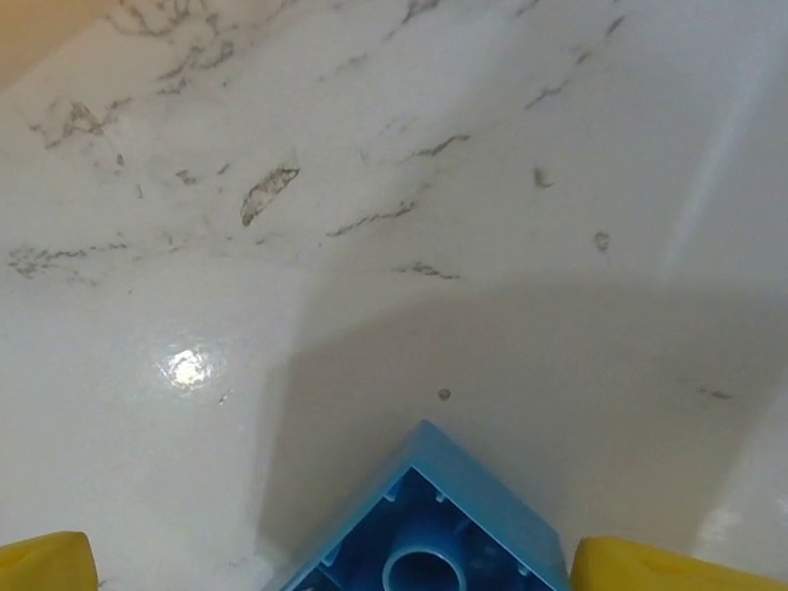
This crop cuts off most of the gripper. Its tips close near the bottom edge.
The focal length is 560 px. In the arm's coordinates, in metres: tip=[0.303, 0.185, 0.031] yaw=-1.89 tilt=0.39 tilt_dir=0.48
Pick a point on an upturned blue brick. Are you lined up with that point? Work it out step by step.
Upturned blue brick: pixel (402, 587)
Spot straight below the gripper: (341, 552)
Gap right in the image ≈ 0.011 m
Gap up in the image ≈ -0.003 m
Image right, in the arm's axes = (cos(yaw), sin(yaw)) = (cos(-1.89), sin(-1.89)) = (-0.314, -0.949)
Image up, in the arm's axes = (-sin(yaw), cos(yaw)) = (0.949, -0.314)
Move = gap right × image right + gap up × image up = 0.011 × (-0.314, -0.949) + (-0.003) × (0.949, -0.314) = (-0.006, -0.009) m
Goal = tip + move = (0.303, 0.185) + (-0.006, -0.009) = (0.297, 0.176) m
Length of the move = √((-0.006)² + (-0.009)²) = 0.011 m
Lined up (within 0.02 m)? 0.011 < 0.02, so yes
